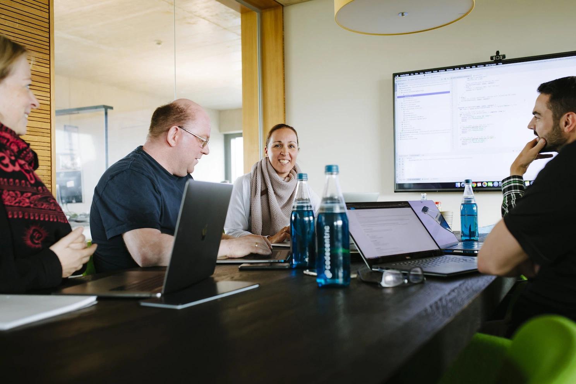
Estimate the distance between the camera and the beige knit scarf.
Approx. 287 centimeters
